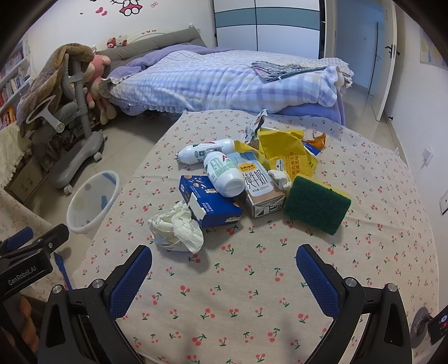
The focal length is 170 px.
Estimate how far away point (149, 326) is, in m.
0.16
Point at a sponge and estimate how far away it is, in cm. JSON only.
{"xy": [313, 202], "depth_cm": 20.5}
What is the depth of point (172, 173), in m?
0.32
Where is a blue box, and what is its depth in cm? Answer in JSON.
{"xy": [212, 209], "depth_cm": 20.9}
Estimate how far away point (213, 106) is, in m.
0.54
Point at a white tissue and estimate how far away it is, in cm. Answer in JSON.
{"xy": [175, 230], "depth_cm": 19.7}
